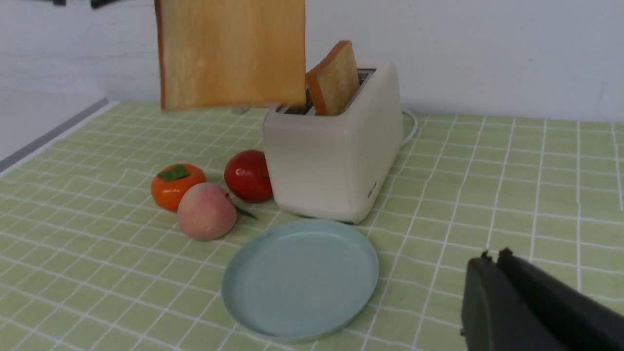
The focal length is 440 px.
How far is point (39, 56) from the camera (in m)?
1.252
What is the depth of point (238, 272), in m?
0.552
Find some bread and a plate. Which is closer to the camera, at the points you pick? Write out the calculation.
Bread: at (230, 40), depth: about 31.6 cm
Plate: at (300, 278), depth: about 53.3 cm
Comparison: 31.6 < 53.3
Answer: bread
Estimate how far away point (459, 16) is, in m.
0.726
